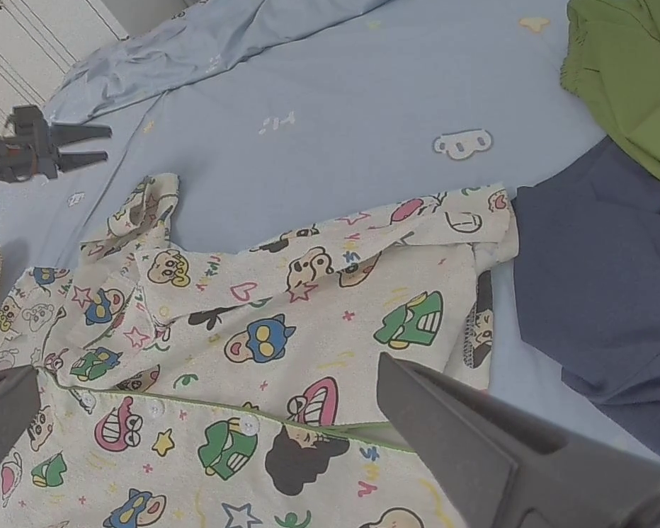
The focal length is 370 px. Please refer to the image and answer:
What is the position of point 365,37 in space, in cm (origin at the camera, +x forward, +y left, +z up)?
(47.6, -6.8, 31.1)

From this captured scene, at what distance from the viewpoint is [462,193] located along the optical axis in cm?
29.2

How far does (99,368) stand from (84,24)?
1420 mm

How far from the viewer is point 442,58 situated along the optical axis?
15.61 inches

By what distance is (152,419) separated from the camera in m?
0.276

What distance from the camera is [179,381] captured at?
287 millimetres

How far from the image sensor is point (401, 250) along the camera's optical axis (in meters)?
0.294

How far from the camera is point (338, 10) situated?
0.519 metres

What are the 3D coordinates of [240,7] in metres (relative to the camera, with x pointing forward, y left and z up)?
(0.607, 0.148, 0.505)

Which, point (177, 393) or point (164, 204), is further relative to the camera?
point (164, 204)

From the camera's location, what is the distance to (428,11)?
0.454 m

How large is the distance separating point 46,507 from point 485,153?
1.665ft

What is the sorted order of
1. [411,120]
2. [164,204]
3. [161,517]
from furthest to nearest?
[164,204], [411,120], [161,517]

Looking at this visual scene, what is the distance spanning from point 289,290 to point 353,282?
55mm

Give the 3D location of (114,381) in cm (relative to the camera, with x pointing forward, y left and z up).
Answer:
(28.8, 18.2, -11.3)

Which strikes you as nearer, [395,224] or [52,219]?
[395,224]

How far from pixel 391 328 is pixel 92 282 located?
315 mm

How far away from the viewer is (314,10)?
528mm

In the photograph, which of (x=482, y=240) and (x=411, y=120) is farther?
(x=411, y=120)

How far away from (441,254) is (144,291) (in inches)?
9.77

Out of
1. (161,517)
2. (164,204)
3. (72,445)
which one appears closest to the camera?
(161,517)

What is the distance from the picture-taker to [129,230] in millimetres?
402

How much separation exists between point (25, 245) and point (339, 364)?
24.81 inches
